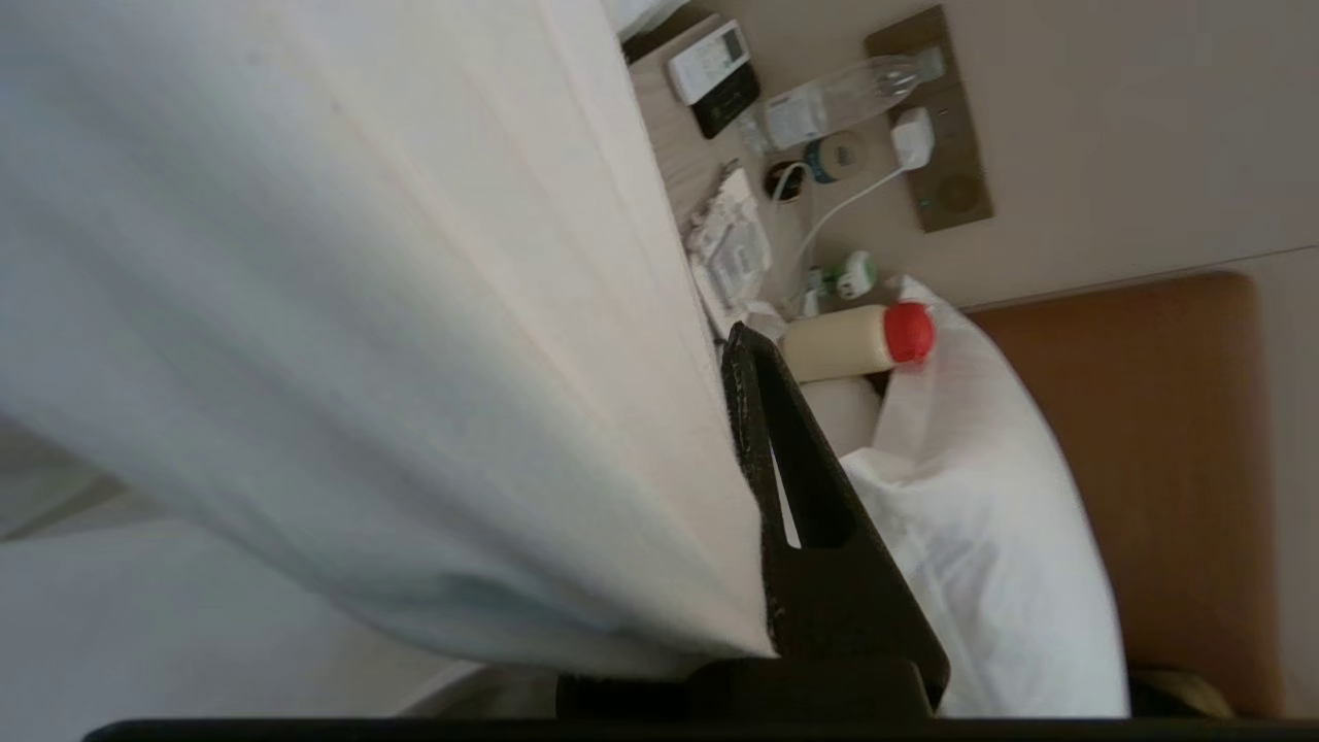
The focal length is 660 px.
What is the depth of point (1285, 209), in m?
0.73
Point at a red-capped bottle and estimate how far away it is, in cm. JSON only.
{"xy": [859, 340], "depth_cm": 80.2}
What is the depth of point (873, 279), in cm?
95.4
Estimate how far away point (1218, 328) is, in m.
0.79
